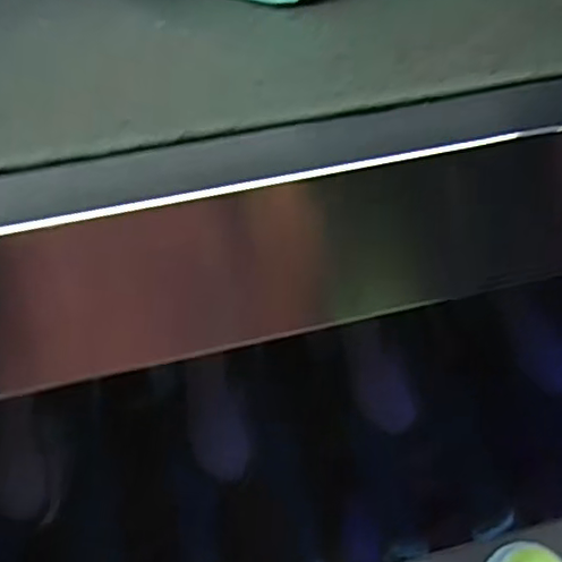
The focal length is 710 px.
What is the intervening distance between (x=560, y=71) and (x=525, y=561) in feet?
1.293

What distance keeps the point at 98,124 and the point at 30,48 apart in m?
0.104

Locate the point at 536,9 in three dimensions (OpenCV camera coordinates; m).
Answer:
(0.156, -0.166, 0.432)

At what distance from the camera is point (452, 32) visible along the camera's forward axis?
0.412 meters

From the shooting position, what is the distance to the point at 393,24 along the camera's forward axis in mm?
428

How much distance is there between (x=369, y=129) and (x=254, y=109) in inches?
2.36

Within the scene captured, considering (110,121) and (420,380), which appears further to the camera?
(420,380)

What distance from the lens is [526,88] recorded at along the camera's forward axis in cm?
36.0

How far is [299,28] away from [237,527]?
47.6 centimetres

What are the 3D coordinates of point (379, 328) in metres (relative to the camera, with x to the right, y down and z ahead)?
(0.108, 0.052, 0.780)

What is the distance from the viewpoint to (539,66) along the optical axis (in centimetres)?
37.4

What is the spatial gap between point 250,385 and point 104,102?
0.444 metres

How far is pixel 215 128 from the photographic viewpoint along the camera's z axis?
34.7 cm

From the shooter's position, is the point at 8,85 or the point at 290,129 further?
the point at 8,85

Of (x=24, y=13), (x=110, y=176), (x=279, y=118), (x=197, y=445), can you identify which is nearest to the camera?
(x=110, y=176)

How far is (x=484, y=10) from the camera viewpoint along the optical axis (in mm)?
434

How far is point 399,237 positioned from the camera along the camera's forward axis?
0.650m

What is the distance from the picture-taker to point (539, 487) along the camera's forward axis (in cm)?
73.5

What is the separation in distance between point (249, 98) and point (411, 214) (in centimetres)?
31.6

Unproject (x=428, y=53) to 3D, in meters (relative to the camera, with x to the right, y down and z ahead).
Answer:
(0.083, -0.127, 0.394)

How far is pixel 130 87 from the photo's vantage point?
37.8 cm

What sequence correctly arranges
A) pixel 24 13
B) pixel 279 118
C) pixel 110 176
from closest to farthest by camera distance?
1. pixel 110 176
2. pixel 279 118
3. pixel 24 13

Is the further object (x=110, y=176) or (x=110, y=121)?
(x=110, y=121)
